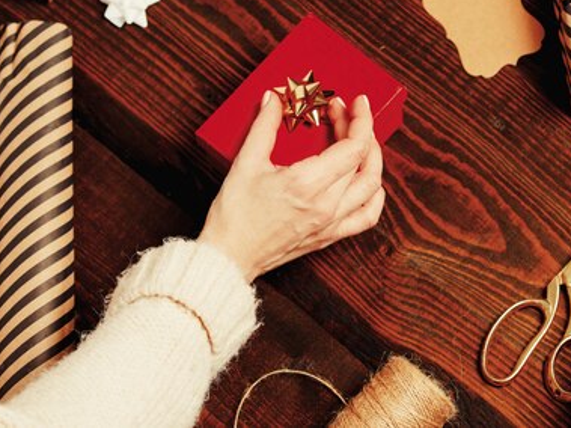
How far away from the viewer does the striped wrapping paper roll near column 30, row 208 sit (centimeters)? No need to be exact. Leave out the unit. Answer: 105
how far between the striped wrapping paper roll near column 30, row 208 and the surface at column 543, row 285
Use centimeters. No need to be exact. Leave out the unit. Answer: 41
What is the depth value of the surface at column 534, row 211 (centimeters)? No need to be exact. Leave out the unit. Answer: 108
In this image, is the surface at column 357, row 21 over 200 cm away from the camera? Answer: no
